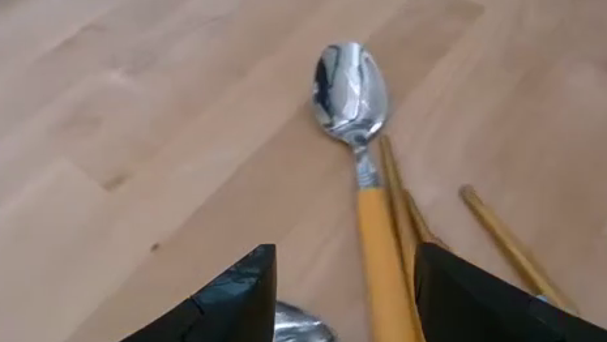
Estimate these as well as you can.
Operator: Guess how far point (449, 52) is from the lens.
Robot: about 27.0 cm
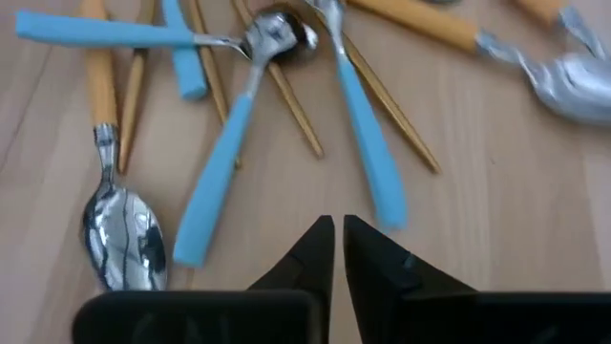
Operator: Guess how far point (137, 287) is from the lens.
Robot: about 14.0 cm
